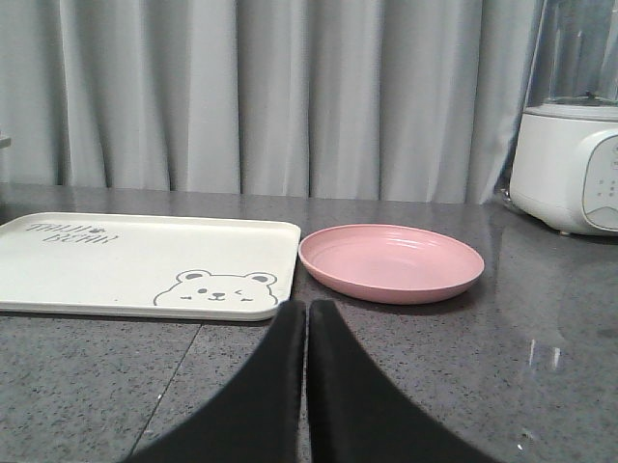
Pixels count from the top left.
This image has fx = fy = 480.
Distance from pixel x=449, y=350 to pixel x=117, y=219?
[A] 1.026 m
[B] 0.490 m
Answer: B
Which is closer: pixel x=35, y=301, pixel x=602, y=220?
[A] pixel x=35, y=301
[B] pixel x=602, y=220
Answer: A
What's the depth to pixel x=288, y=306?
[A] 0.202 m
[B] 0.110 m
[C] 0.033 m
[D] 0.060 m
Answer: B
